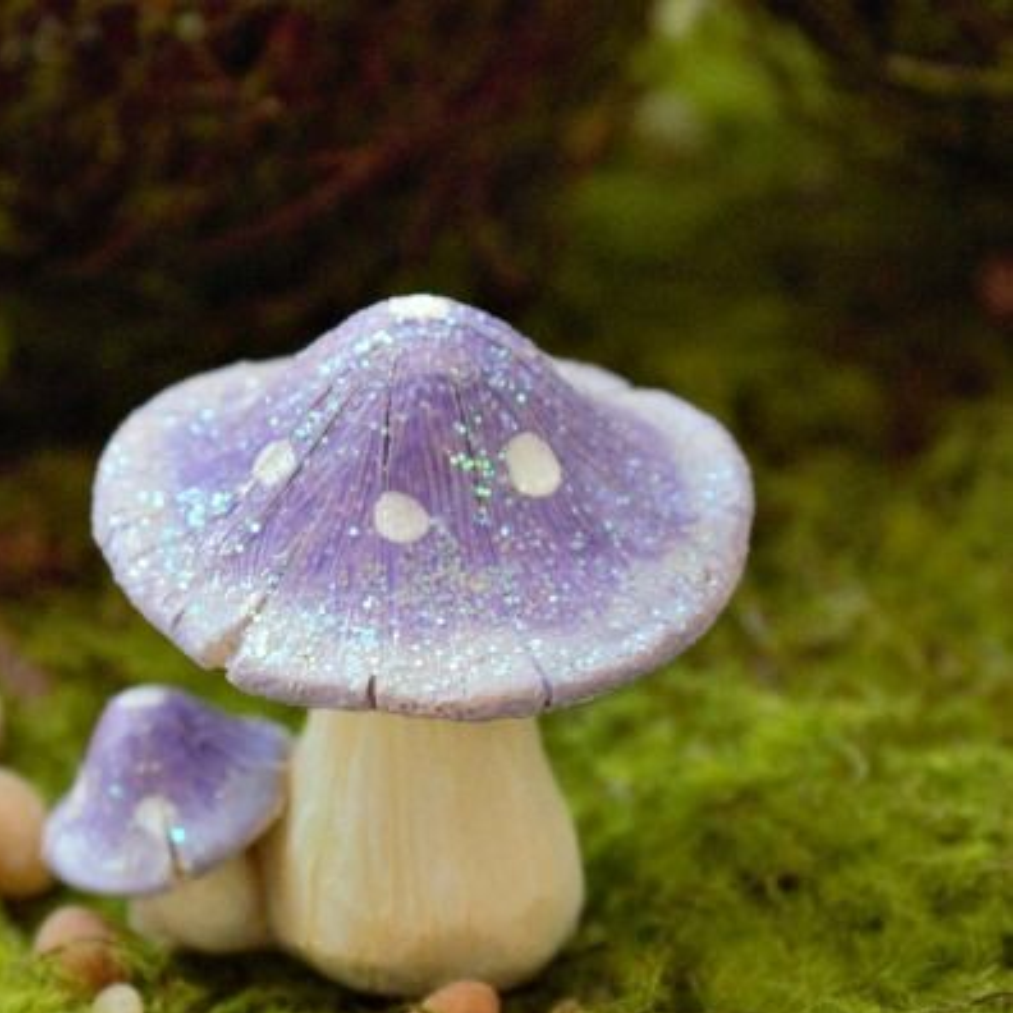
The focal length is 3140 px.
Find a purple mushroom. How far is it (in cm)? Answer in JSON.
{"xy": [423, 607], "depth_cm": 25.1}
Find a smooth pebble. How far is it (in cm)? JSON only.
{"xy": [3, 830], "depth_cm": 29.7}
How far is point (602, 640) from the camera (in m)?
0.251
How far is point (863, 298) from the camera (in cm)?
38.4
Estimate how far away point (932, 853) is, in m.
0.289
